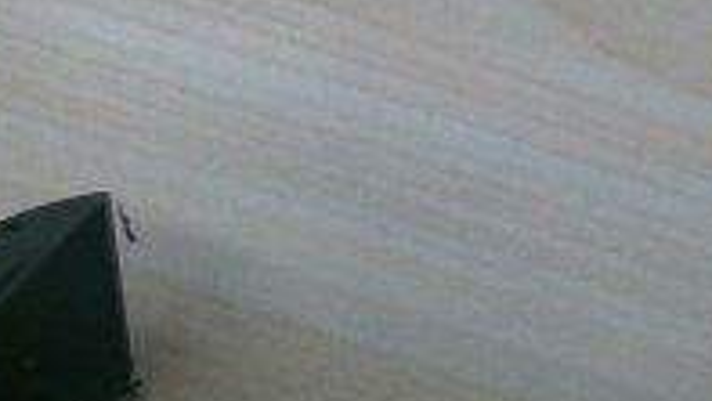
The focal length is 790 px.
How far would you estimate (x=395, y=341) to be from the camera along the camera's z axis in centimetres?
10.2

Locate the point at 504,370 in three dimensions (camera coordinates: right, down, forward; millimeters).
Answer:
(19, 21, 99)

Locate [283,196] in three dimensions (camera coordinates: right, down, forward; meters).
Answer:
(-0.010, -0.001, 0.112)

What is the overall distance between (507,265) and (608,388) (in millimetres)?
20

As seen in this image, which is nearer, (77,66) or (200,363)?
(200,363)

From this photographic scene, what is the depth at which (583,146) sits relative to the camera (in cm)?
11.1

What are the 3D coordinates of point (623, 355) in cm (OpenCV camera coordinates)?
(3.4, 2.0, 9.8)

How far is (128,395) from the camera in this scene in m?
0.102

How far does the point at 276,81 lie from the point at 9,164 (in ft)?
0.132

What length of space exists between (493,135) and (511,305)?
25mm

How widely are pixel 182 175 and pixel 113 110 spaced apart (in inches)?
0.63

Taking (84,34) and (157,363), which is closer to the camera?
(157,363)

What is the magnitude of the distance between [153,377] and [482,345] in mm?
42

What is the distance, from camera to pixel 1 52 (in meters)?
0.127

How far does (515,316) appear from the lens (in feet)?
0.334

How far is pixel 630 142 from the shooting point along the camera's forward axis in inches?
4.34

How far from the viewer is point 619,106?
11.3 cm

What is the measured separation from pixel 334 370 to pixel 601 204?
43 millimetres

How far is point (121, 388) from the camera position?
0.094 m

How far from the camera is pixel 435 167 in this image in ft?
0.366
